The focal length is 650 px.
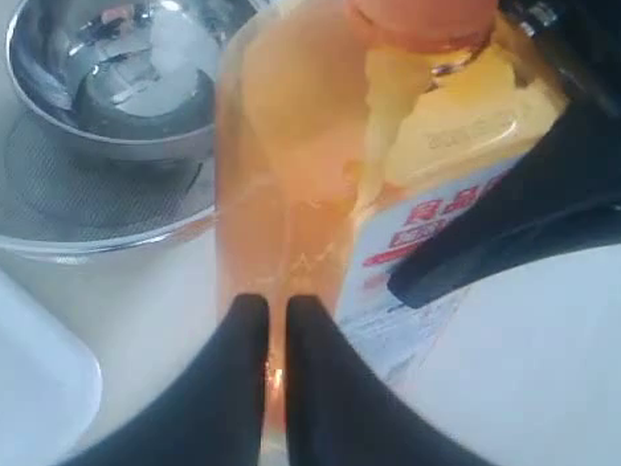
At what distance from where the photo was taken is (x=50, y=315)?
32.1 cm

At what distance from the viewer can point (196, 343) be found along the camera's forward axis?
329mm

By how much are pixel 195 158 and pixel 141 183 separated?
1.90 inches

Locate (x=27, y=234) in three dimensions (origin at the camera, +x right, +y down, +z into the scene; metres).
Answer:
(-0.144, 0.001, 0.329)

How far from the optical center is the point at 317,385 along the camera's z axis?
82 mm

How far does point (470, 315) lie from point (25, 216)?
0.244 metres

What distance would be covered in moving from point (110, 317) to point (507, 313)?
0.210m

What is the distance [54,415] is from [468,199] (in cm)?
22.5

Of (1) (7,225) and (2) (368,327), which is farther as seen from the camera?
(1) (7,225)

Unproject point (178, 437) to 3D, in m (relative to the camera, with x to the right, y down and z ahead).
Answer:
(-0.014, 0.021, 0.069)

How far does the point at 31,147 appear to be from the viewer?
1.196 feet

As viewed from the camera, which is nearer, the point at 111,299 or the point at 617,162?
the point at 617,162

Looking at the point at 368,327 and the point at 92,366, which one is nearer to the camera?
the point at 368,327

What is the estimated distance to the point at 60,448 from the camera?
0.296 meters

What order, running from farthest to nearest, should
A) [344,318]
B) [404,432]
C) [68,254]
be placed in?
[68,254] > [344,318] > [404,432]

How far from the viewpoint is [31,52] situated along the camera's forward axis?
1.084 ft

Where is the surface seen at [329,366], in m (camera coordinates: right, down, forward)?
(0.002, 0.017, 0.087)

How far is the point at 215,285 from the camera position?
345 mm

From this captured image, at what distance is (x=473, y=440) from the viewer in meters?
0.326

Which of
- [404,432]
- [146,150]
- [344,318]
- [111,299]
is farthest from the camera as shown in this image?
[111,299]

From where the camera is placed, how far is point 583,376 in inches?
13.82

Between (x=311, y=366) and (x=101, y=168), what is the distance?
0.937ft
